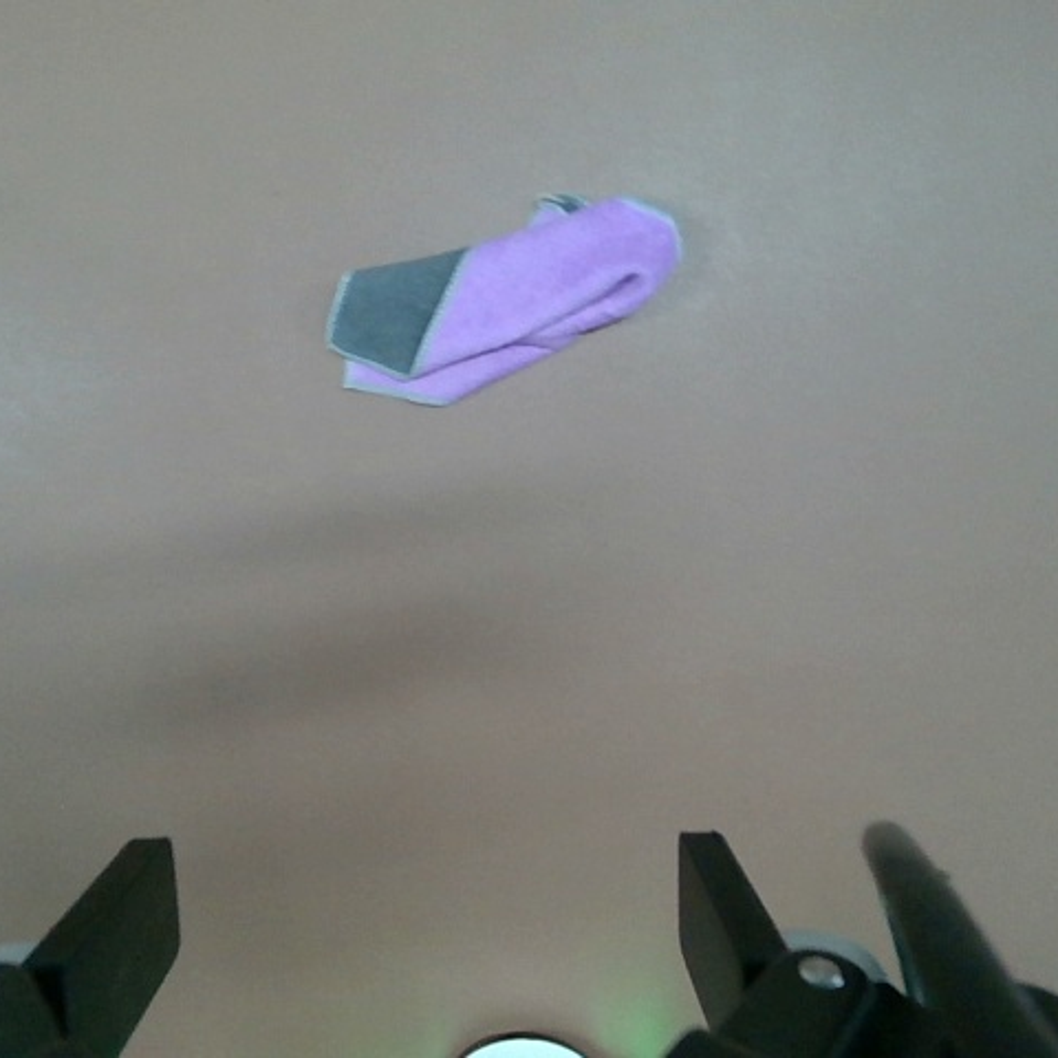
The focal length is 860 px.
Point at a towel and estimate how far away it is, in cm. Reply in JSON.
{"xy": [433, 329], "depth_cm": 57.8}
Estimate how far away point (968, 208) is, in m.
0.56
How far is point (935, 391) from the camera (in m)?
0.58
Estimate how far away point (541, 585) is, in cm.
61.9
